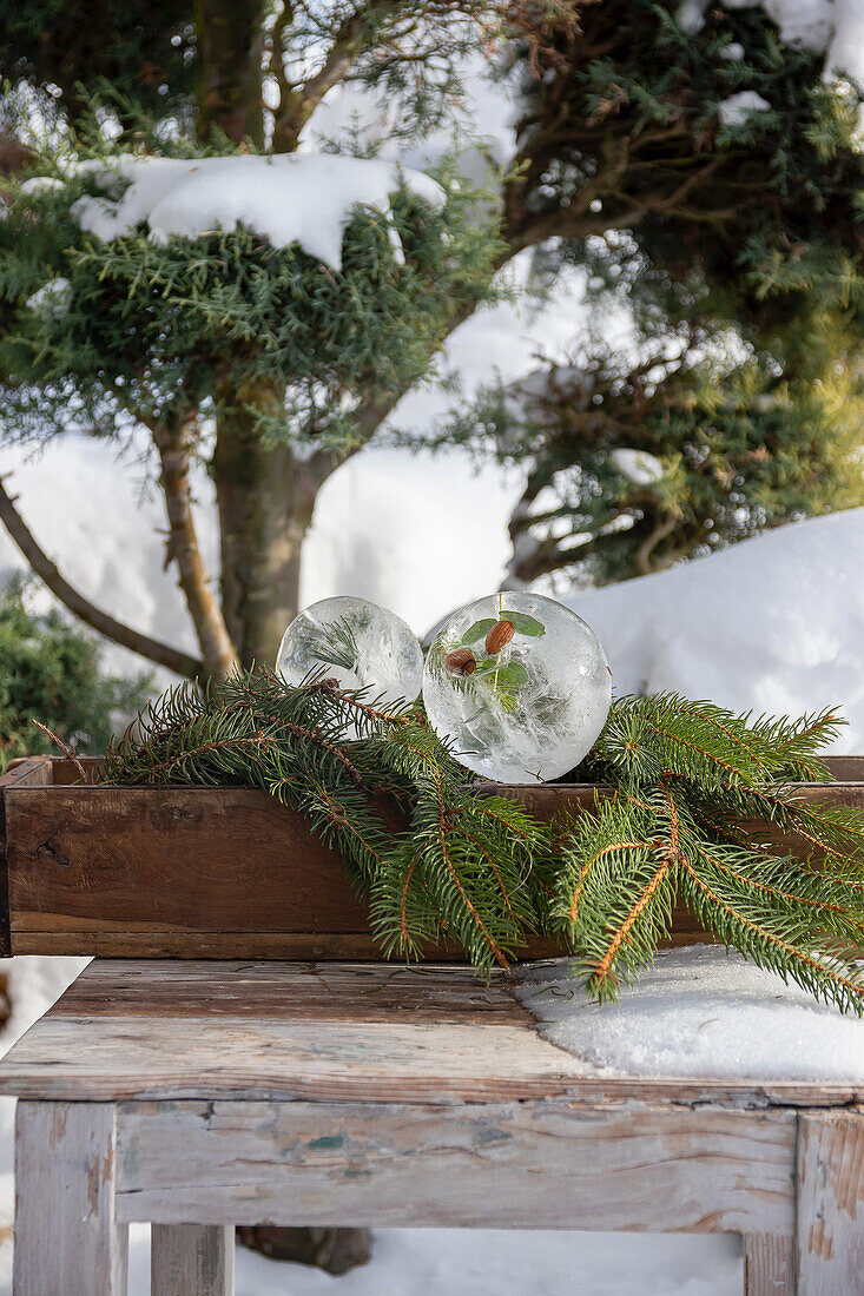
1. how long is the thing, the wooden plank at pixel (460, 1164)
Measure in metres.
0.404m
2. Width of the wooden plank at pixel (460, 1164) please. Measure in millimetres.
72mm
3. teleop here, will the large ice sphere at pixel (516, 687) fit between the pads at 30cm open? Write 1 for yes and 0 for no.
1
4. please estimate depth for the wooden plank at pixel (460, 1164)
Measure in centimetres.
88.3cm
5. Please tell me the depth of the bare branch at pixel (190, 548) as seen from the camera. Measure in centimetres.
172.4cm
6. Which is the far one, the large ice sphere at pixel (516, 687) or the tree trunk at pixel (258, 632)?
The tree trunk
